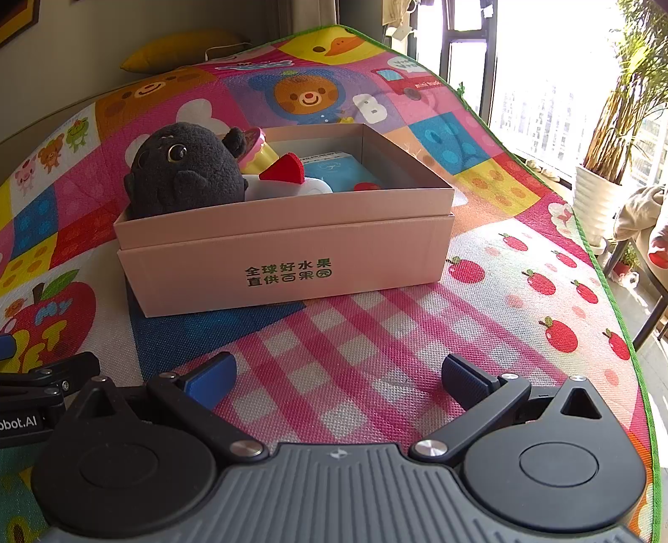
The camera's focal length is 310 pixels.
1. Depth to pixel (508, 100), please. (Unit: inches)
77.0 inches.
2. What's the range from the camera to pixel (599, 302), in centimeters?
19.7 centimeters.
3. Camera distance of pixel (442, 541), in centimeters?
3.0 centimeters.
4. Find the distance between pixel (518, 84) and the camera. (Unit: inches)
70.7 inches.
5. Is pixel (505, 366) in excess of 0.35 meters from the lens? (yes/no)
No.
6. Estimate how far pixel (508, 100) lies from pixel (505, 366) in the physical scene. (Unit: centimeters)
265.1 centimeters.
